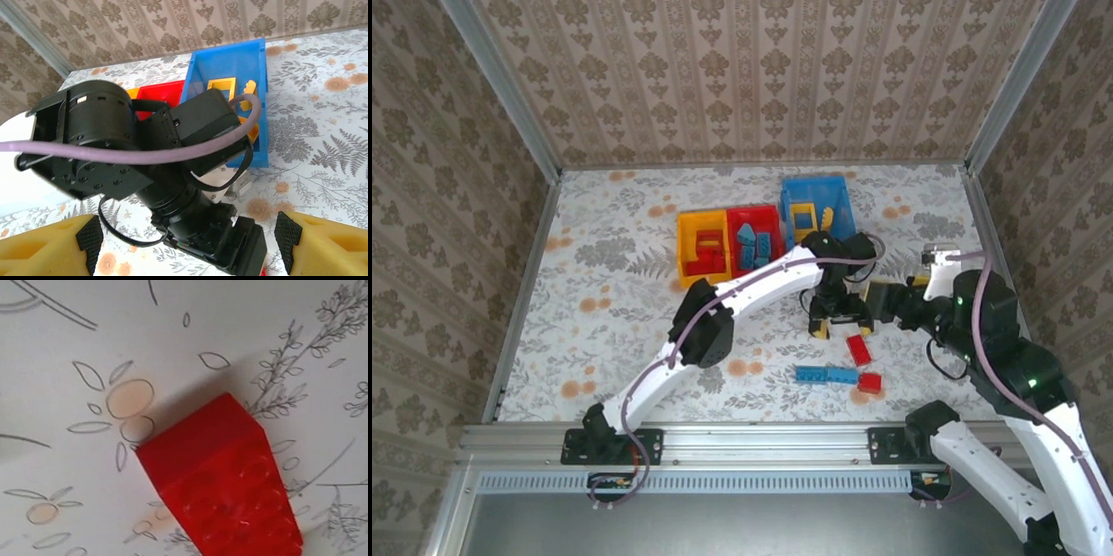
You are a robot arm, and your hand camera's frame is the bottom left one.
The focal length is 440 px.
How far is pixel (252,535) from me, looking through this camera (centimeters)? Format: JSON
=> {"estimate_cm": 13.1}
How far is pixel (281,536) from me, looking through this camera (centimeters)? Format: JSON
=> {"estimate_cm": 13.8}
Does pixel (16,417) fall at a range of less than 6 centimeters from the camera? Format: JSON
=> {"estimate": false}
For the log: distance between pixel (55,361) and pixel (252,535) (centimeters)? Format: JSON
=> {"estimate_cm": 7.6}
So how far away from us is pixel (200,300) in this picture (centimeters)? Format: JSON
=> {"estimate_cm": 10.7}
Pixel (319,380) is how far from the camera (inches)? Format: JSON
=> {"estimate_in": 5.5}
